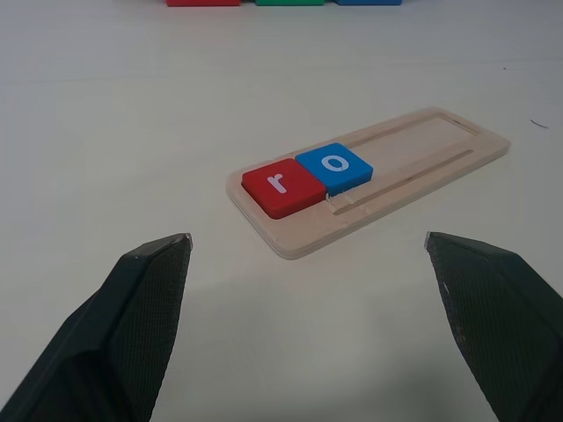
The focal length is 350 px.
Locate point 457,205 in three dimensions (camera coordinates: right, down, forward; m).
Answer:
(0.087, -0.005, 0.170)

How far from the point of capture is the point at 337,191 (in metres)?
0.167

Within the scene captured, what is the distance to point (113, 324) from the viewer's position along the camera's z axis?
6.1 centimetres

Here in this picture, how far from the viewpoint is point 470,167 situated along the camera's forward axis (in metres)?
0.194

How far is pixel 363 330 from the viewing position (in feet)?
0.378

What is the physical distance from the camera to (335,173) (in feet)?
0.558

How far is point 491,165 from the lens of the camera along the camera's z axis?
198 millimetres

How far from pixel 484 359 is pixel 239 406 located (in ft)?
0.204

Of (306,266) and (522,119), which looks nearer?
(306,266)

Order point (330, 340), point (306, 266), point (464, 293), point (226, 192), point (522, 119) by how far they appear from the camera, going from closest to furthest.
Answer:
point (464, 293)
point (330, 340)
point (306, 266)
point (226, 192)
point (522, 119)

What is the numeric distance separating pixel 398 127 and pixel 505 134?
0.075 meters

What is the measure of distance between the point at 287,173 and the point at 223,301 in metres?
0.074

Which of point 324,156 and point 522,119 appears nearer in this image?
point 324,156

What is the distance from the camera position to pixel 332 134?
0.706 ft

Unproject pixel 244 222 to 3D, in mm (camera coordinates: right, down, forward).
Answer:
(-16, 4, 152)

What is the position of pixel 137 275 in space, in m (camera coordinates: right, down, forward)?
(-0.029, 0.012, 0.071)

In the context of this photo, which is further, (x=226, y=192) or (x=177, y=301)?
(x=226, y=192)

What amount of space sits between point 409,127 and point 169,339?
203 millimetres

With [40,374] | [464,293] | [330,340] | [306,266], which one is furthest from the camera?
[306,266]

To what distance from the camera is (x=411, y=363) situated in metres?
0.104

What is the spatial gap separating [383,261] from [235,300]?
0.201 feet

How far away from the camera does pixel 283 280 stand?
0.130m
